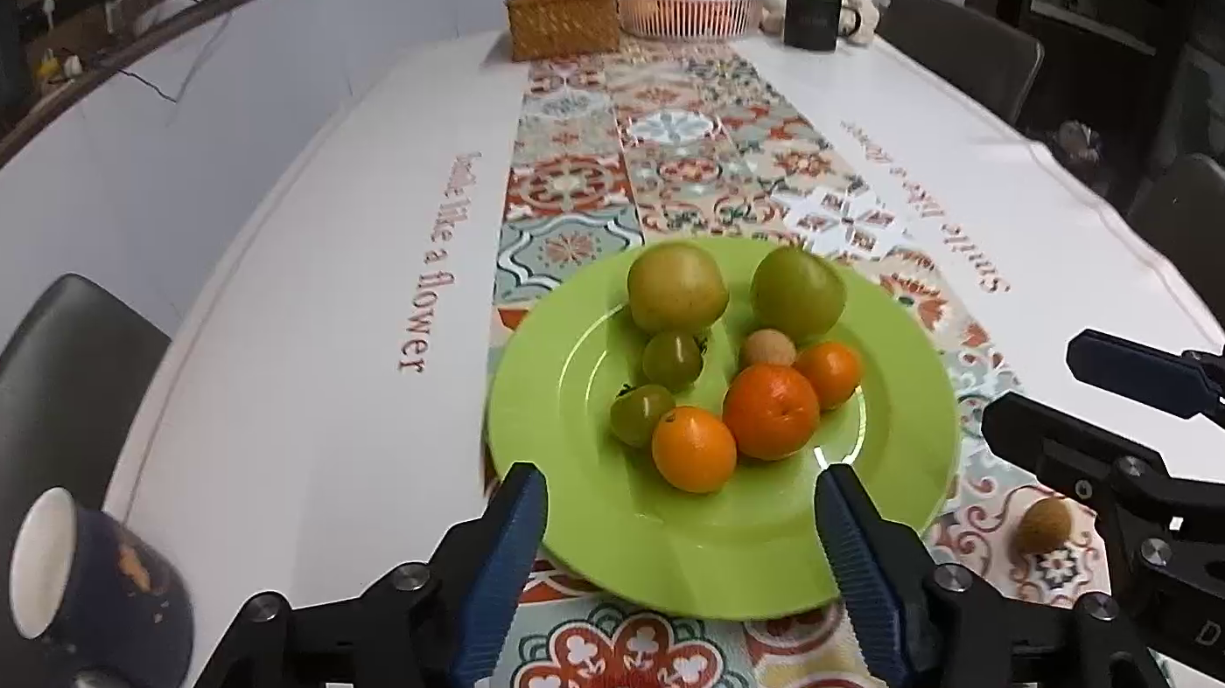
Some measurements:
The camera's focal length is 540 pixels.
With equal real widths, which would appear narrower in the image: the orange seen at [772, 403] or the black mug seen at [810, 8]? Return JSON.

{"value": "the black mug"}

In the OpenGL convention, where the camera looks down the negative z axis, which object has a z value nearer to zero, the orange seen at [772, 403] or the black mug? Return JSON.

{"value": "the orange"}

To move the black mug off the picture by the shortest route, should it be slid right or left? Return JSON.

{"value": "right"}

